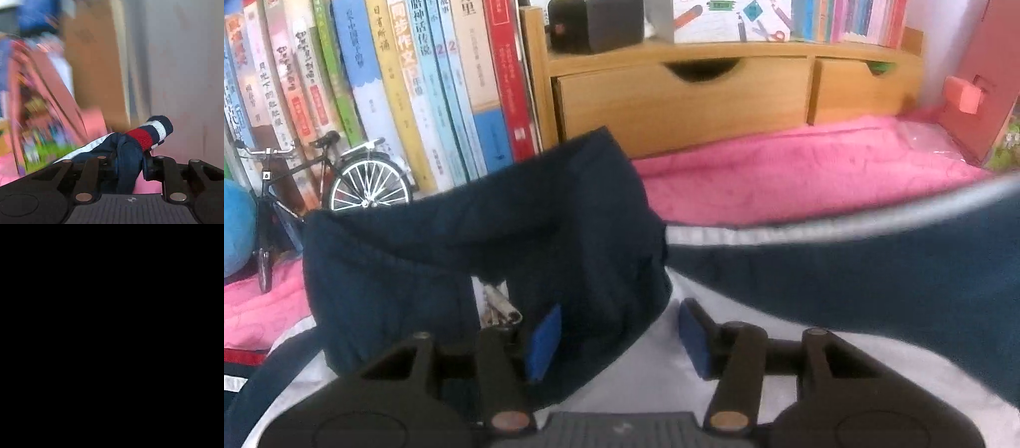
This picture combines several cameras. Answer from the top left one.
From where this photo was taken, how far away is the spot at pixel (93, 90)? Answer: 12.6 in
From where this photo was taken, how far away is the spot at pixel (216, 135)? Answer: 7.6 in
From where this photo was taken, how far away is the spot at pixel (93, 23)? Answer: 11.3 in
